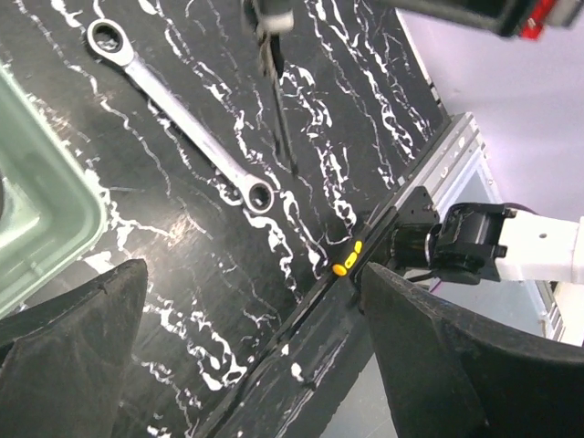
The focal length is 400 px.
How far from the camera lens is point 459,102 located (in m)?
0.69

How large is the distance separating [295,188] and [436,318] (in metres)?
0.37

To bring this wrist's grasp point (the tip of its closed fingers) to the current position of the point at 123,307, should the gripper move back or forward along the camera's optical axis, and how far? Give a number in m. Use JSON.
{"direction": "back", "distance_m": 0.027}

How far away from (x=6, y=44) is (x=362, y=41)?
1.356 ft

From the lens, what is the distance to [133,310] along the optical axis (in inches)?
5.21

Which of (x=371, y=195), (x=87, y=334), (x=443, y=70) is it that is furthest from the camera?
(x=443, y=70)

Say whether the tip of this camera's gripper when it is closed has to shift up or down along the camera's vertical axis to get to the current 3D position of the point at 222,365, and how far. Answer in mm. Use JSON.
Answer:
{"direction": "down", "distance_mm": 127}

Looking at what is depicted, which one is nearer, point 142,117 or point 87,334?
point 87,334

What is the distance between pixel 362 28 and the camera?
1.755ft

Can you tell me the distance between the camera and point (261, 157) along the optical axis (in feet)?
1.40

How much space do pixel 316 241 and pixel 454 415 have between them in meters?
0.39

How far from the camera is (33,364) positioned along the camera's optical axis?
71 millimetres

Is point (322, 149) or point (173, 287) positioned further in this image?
point (322, 149)

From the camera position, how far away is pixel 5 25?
0.916ft

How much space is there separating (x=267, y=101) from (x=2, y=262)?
0.965 ft

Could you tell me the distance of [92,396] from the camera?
9.8 centimetres

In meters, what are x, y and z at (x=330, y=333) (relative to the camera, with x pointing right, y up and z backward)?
(0.046, -0.139, -0.483)

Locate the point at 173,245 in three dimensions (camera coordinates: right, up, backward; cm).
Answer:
(-11.0, -2.5, -35.9)

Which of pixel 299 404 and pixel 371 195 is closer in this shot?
pixel 299 404

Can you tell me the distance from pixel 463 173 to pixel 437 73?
169 mm

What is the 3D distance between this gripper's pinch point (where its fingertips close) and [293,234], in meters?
0.30

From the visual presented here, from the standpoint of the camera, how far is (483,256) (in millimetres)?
427

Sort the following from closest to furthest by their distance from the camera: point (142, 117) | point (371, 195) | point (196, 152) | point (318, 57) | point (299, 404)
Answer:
point (142, 117) → point (196, 152) → point (299, 404) → point (318, 57) → point (371, 195)

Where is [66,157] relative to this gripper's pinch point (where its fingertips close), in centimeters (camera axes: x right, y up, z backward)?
(-10.9, 5.3, -5.8)

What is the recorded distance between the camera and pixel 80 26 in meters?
0.31

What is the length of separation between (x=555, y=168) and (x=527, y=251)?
344mm

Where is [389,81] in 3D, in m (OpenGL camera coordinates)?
(0.135, 0.193, -0.568)
